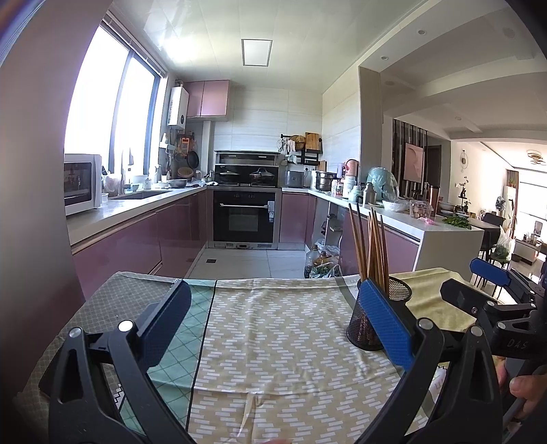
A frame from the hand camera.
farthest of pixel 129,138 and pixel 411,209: pixel 129,138
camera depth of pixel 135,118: 164 centimeters
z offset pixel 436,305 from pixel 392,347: 27 centimeters
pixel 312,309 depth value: 37 centimeters
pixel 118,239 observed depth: 67 centimeters
